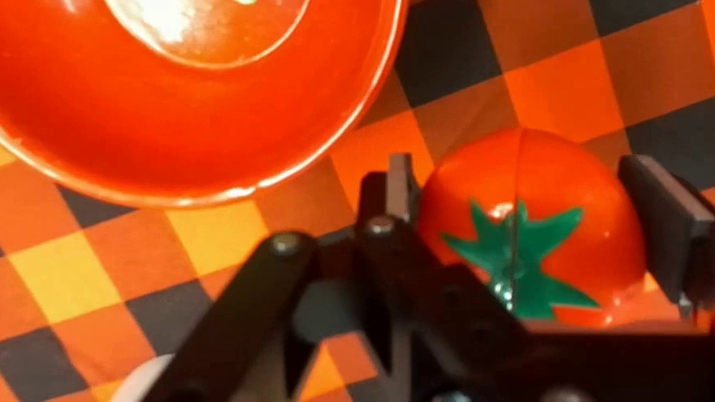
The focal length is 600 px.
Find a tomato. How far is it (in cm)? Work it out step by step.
Position in the image: (525, 205)
Endpoints: (448, 157), (636, 295)
Size in the image = sqrt((636 - 448)^2 + (295 - 157)^2) = 233 px
Actual size ≈ 5.7 cm
Depth = focal length * actual size / size in the image = 600 * 5.7 / 233 = 14.7 cm
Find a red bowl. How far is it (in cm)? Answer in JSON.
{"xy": [153, 131], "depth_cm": 23.1}
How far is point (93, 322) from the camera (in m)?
0.307
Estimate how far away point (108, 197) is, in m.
0.208
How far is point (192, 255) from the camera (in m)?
0.292
